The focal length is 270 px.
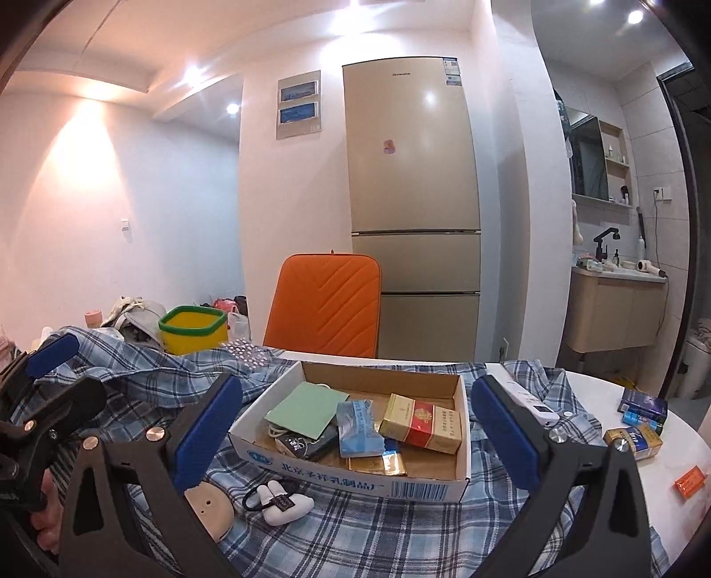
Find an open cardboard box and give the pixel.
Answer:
[355,471]

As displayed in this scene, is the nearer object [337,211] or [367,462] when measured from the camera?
[367,462]

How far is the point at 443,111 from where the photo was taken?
2.903 ft

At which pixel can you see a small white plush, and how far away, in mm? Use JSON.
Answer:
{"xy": [284, 507], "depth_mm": 167}

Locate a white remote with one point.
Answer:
(528, 399)

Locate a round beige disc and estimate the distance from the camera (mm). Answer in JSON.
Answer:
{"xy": [210, 507], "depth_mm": 162}

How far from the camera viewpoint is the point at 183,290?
263.7cm

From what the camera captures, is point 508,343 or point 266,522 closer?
point 266,522

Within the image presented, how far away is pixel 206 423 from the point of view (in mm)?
75

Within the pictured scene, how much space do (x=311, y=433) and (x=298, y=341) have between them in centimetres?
51.8

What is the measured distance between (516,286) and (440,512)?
127.1 centimetres

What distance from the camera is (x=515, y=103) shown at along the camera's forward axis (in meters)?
0.860

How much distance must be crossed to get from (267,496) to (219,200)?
11.643 feet

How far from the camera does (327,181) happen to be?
5.167ft

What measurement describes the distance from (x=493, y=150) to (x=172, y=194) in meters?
2.975

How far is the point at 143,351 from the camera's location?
291 millimetres

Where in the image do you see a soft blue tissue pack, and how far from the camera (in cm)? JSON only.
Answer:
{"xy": [358, 427], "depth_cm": 23.7}

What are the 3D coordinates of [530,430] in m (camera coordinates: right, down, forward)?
(0.054, 0.041, 0.064)

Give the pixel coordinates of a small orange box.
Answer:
(689, 482)

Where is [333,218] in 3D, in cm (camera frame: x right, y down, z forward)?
(-12.9, -48.2, 162.5)

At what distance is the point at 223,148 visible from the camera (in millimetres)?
2898

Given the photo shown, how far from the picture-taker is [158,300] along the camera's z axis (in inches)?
90.50

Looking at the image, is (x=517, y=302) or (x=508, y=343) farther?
(x=508, y=343)
